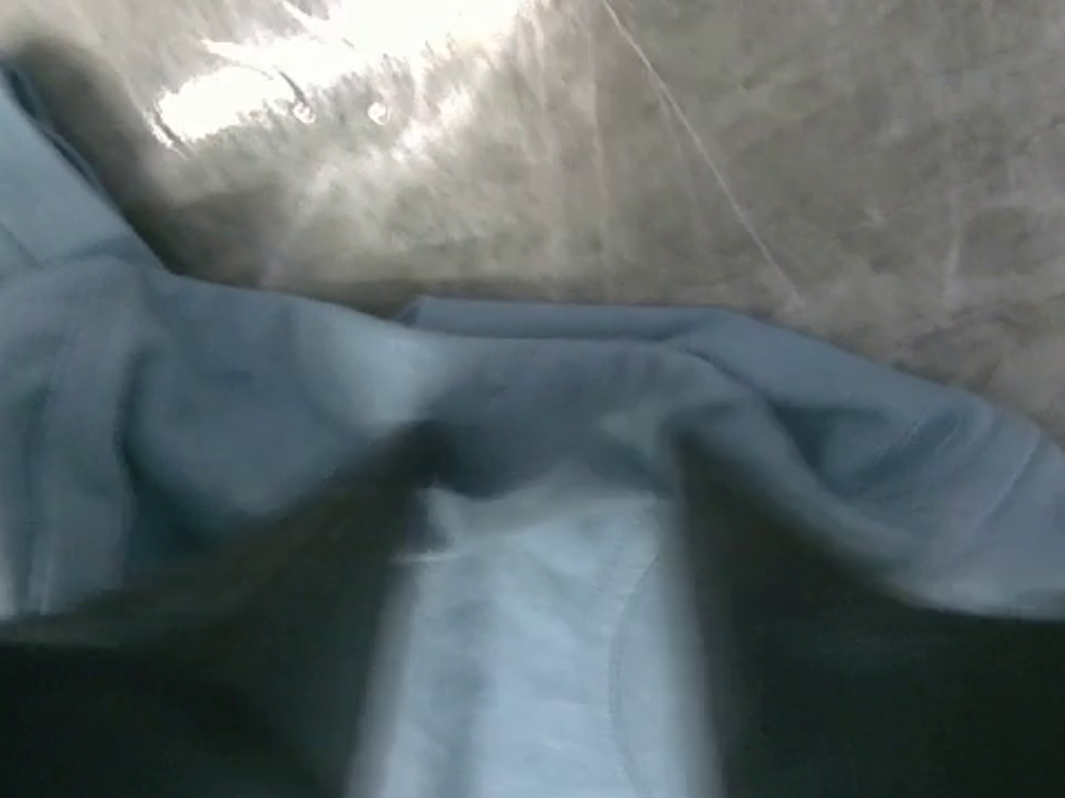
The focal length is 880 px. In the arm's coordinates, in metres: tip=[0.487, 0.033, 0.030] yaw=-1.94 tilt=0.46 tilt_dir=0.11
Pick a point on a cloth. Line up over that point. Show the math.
Cloth: at (70, 415)
Spot straight below the gripper: (539, 443)
Error right in the picture ≈ -0.069 m
Error up in the picture ≈ 0.012 m
Picture right, in the arm's axes = (cos(yaw), sin(yaw)) = (cos(-1.94), sin(-1.94)) = (-0.361, -0.933)
Picture up, in the arm's axes = (-sin(yaw), cos(yaw)) = (0.933, -0.361)
Move = error right · picture right + error up · picture up = -0.069 · (-0.361, -0.933) + 0.012 · (0.933, -0.361) = (0.036, 0.060) m
New position = tip + move = (0.487, 0.033) + (0.036, 0.060) = (0.523, 0.093) m
Distance to move = √(0.036² + 0.060²) = 0.070 m
Already lined up (within 0.02 m)? 0.070 ≥ 0.02, so no
